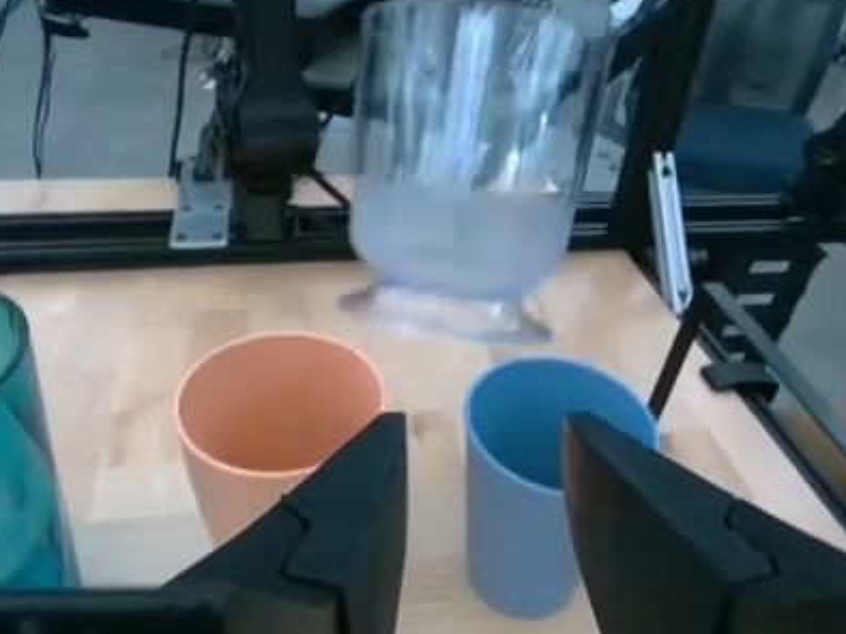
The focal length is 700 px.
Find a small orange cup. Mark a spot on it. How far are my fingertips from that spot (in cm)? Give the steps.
Where the fingertips would meet: at (488, 449), depth ≈ 11.0 cm
Small orange cup: at (278, 426), depth ≈ 30.2 cm
Ahead = object depth − fingertip depth = 30.2 − 11.0 = 19.2 cm
Right of the fingertips ≈ -7.4 cm
Down from the fingertips ≈ 2.4 cm
Straight-line distance = √(ahead² + right² + down²) = √(19.2² + (-7.4)² + 2.4²) = 20.7 cm
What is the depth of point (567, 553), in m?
0.292
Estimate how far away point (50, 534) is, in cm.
26.9
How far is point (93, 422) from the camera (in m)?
0.476
